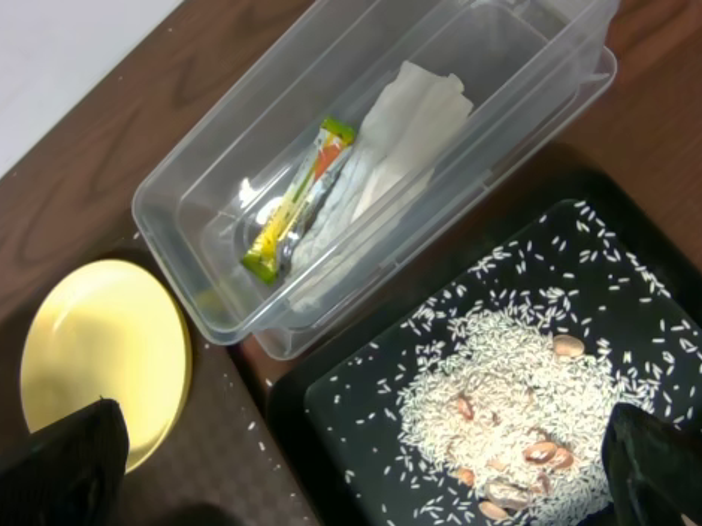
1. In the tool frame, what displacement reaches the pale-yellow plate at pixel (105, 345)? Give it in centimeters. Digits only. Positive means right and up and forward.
(-23.2, -17.5, 29.5)
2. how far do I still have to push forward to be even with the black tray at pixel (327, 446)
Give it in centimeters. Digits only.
19.7
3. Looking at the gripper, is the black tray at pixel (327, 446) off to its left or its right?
left
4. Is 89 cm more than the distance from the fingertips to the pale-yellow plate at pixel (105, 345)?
yes
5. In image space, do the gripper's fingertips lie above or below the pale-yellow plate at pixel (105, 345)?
below
